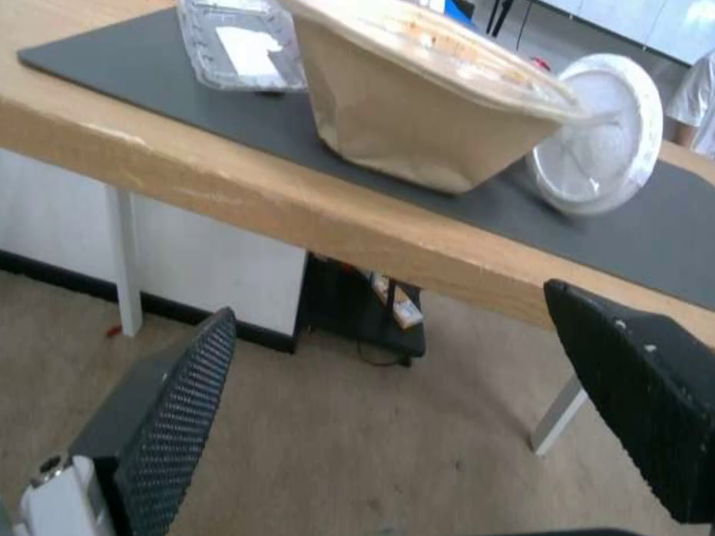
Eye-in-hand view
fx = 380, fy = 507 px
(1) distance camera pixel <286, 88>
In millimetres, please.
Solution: Roughly 274 mm from the viewpoint.
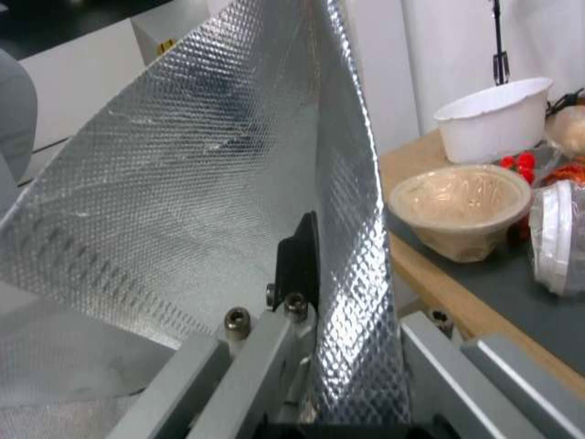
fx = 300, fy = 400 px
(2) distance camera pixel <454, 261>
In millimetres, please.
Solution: Roughly 387 mm from the viewpoint.
